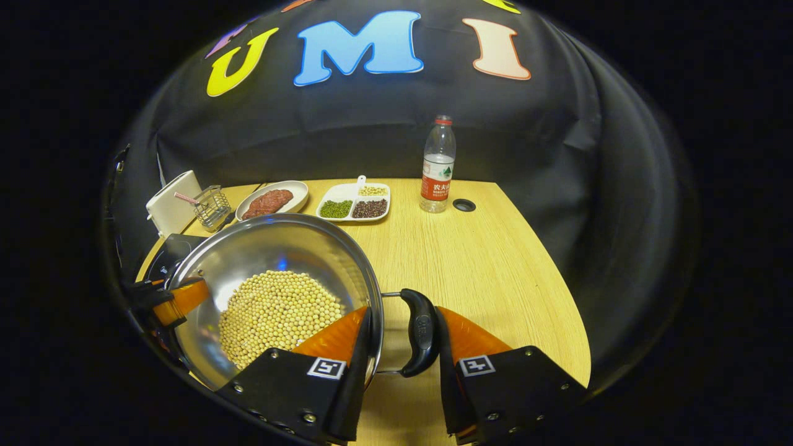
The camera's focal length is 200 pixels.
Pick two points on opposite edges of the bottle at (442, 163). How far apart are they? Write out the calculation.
Actual size ≈ 5.7 cm
Edges: (423, 162), (453, 165)
Size in the image = √((453 − 423)² + (165 − 162)²) = 30 px
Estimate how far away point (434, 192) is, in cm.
38.9
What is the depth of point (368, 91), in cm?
38.8
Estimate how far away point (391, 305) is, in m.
0.24
